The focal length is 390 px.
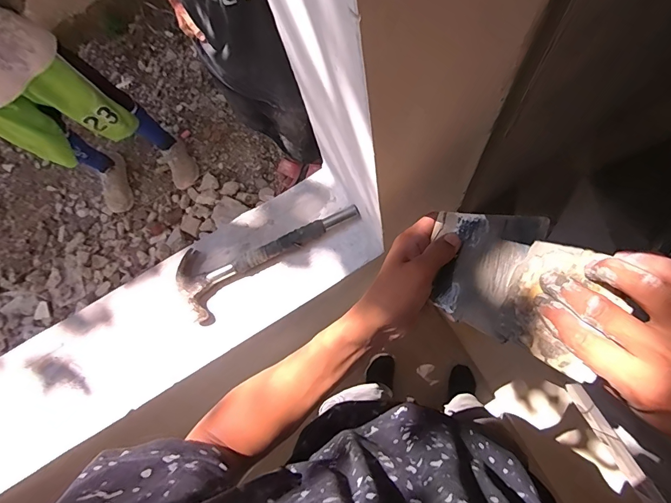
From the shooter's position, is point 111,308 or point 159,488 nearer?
point 159,488

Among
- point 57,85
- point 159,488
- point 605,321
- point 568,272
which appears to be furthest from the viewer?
point 57,85

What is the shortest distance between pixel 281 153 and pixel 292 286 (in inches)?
56.30

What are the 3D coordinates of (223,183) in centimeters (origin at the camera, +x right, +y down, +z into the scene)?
(-51.9, -32.2, 192.2)

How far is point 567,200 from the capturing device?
59.7 centimetres

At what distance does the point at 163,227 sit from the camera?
1.912 meters

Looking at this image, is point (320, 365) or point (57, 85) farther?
point (57, 85)

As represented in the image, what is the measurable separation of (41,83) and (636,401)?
64.10 inches

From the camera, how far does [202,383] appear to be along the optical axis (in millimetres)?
587

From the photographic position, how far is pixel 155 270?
0.629m

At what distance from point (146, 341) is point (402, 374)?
1.471m

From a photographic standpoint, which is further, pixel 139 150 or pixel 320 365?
pixel 139 150

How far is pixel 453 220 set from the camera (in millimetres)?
353

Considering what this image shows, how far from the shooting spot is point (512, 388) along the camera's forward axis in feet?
4.036

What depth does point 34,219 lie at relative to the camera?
196.9 centimetres

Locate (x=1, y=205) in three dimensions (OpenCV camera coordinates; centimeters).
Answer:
(-157.7, -22.0, 205.4)

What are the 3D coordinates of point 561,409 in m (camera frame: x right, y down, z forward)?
(0.735, 0.512, 1.186)

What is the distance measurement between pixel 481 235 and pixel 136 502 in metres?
0.345

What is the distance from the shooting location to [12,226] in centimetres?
198.7

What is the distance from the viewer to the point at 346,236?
1.946ft

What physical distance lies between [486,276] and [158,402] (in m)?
0.501

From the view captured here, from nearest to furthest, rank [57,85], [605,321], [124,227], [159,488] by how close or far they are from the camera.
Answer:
[605,321], [159,488], [57,85], [124,227]

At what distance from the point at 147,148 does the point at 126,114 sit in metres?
0.577
